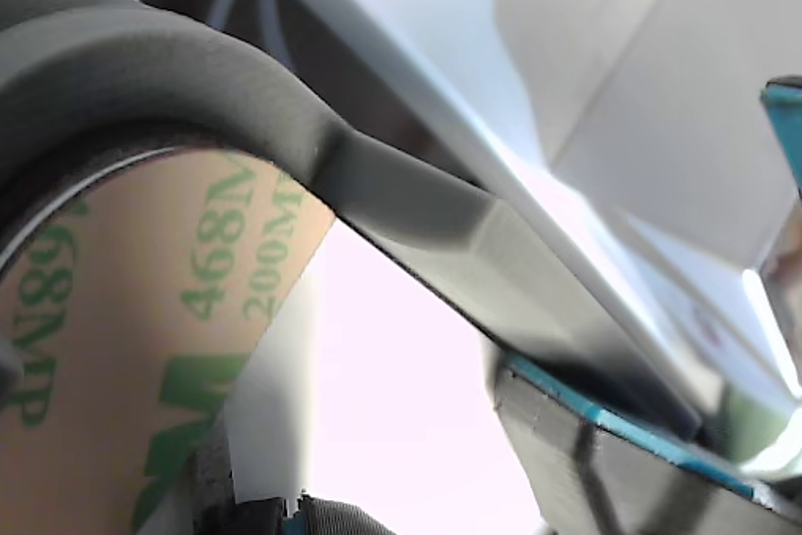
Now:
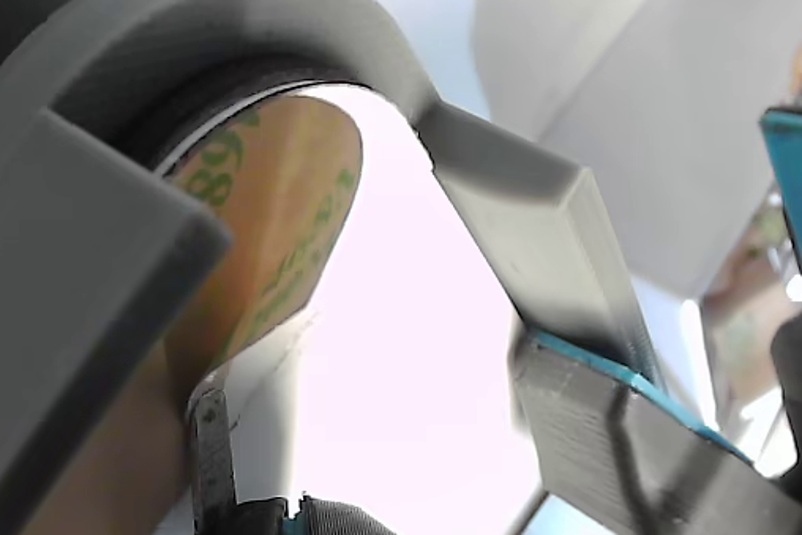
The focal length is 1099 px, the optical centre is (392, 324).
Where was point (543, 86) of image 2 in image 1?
[584, 54]
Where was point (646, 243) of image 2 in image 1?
[701, 212]
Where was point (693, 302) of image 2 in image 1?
[753, 271]
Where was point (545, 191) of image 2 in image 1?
[456, 232]
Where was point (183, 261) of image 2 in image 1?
out of view
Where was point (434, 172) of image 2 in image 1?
[341, 216]
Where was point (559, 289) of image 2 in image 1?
[515, 319]
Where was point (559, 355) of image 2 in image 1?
[532, 385]
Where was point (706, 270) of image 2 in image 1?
[764, 238]
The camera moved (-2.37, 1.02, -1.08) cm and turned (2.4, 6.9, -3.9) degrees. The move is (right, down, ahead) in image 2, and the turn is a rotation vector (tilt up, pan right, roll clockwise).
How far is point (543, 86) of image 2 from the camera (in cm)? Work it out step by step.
In image 1: (584, 54)
Lens distortion: too large to triangulate
Depth by eye: about 33.8 cm
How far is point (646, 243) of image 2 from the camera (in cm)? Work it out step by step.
In image 1: (701, 212)
Lens distortion: too large to triangulate
Depth by eye: about 32.6 cm
